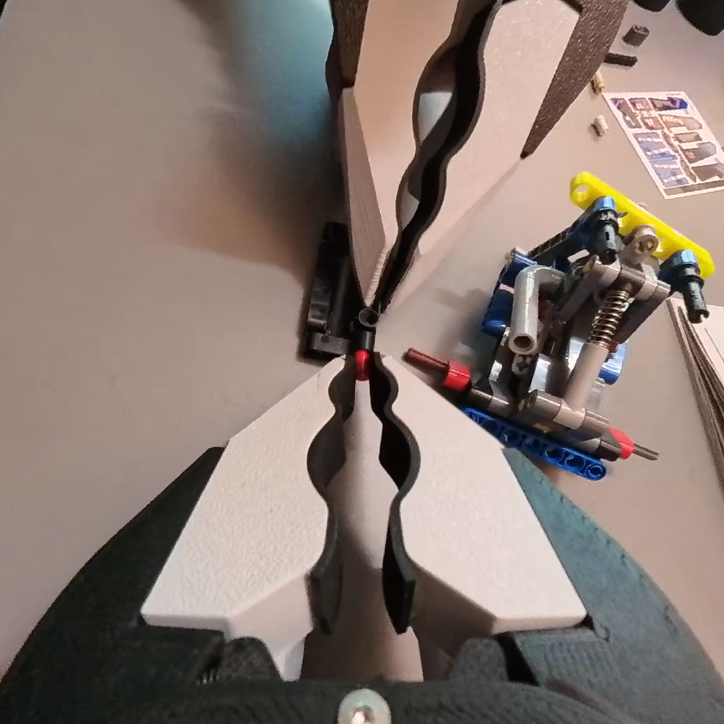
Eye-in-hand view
Query: Please compare the point at (212,412) and the point at (316,451) and say which is nearer to the camera.
Result: The point at (316,451).
Query: Check whether the point at (587,368) lies at a greater depth than the point at (272,78). Reply YES or NO.
Result: NO.
Query: Give the 3D distance separating the point at (316,451) and the point at (531,598). Report lengths in cm.
Result: 4.9 centimeters.
Query: what is the distance from camera to the point at (453,352) minus the distance to the point at (531,598)
Report lengths in cm.
Result: 12.1 centimeters.
Query: Find the distance between the point at (574,581) and the camera. Report lengths in cm.
Result: 6.5 centimeters.
